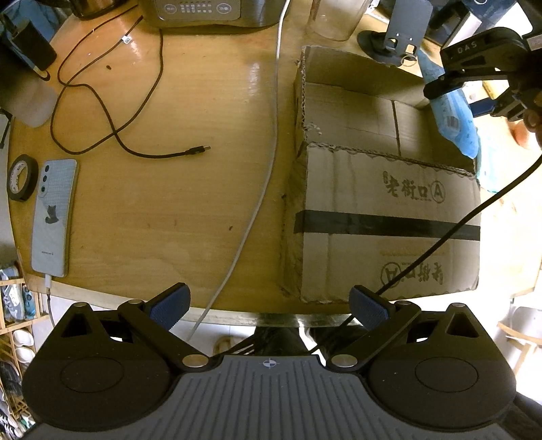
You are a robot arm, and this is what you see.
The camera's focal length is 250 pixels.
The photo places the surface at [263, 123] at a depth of 0.28 m.
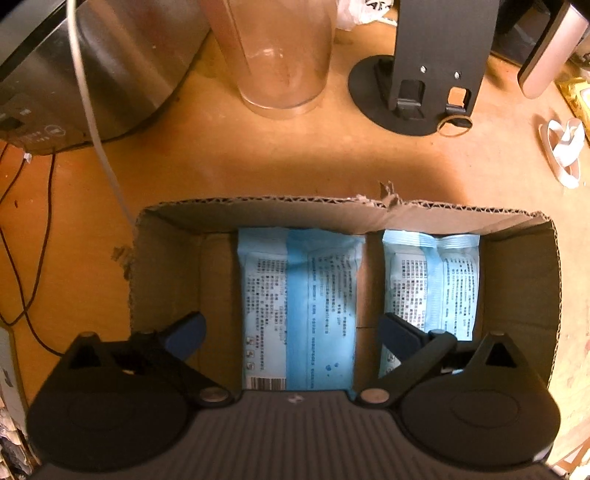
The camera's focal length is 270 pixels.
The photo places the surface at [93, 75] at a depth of 0.10 m.
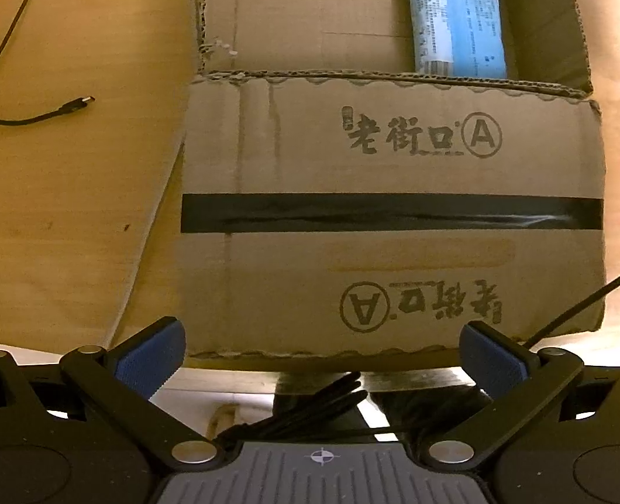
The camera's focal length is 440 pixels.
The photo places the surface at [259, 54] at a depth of 0.27 m.
